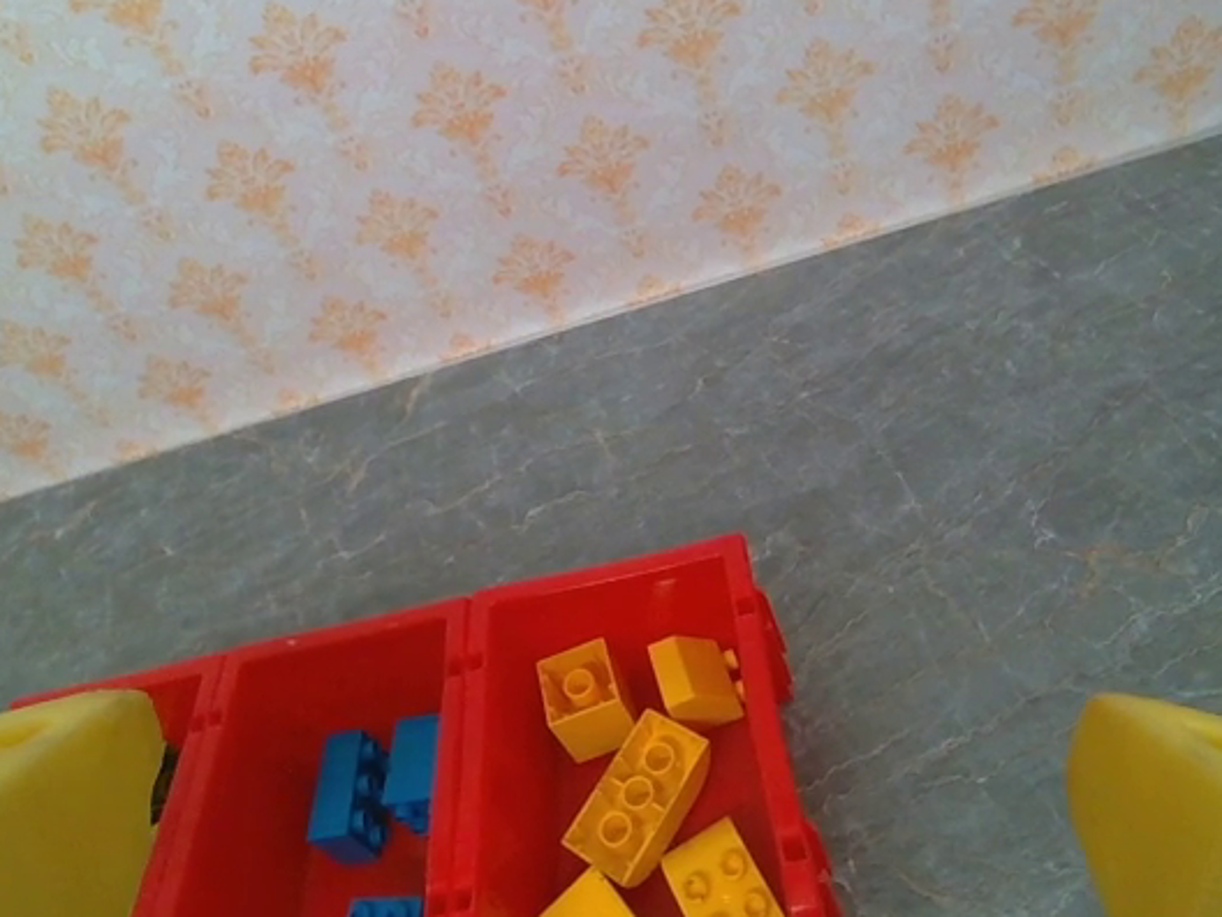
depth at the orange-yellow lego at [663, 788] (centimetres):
36.4
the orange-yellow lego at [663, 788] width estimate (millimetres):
36
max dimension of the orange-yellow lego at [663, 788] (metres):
0.065
